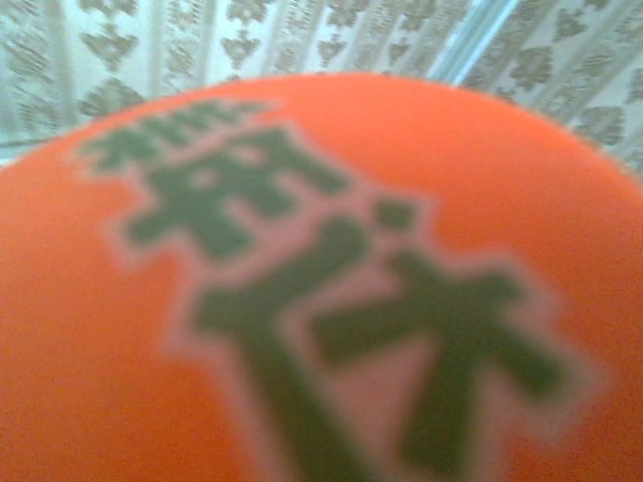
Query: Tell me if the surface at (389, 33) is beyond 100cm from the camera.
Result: Nope.
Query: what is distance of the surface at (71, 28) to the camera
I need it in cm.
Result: 35.1cm.
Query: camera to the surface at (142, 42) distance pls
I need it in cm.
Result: 39.4cm.
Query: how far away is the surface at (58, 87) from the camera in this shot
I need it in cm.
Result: 38.6cm.
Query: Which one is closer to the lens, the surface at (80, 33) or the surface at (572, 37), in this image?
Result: The surface at (80, 33).
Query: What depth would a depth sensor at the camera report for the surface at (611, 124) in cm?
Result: 55.9cm.
